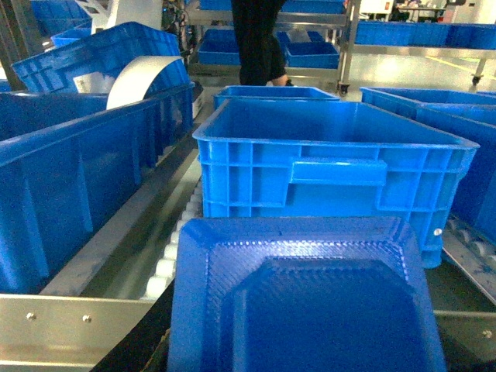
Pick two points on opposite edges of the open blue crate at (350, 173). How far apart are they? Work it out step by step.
Actual size ≈ 31.0 cm
Edge pixels: (194, 137), (453, 197)
Size in pixels = sqrt((453 - 194)^2 + (197 - 137)^2) = 266 px
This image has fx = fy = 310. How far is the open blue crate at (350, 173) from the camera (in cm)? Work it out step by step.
Depth = focal length * actual size / size in pixels = 310 * 31.0 / 266 = 36.1 cm
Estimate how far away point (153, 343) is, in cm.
7.0
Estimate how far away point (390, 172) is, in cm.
34.9
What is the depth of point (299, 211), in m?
0.373
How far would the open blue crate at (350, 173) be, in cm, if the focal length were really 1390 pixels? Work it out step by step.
Depth = focal length * actual size / size in pixels = 1390 * 31.0 / 266 = 162.0 cm
